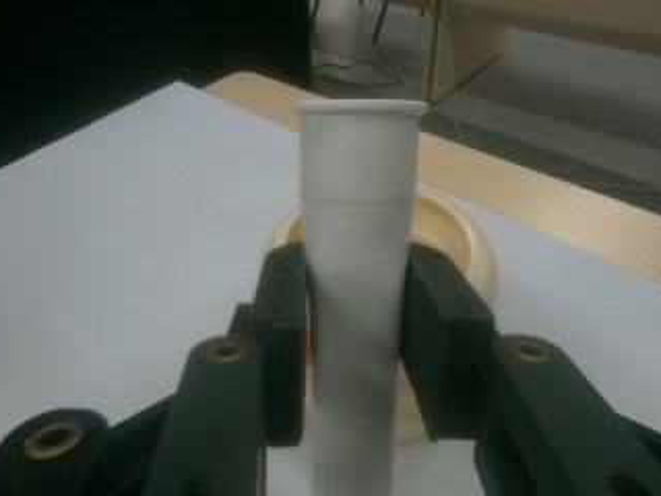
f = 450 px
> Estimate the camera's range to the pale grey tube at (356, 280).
~0.080 m
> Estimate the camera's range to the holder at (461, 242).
~0.200 m
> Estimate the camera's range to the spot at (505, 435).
~0.064 m
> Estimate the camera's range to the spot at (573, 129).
~1.648 m
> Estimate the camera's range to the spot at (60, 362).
~0.272 m
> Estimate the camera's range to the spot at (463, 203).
~0.358 m
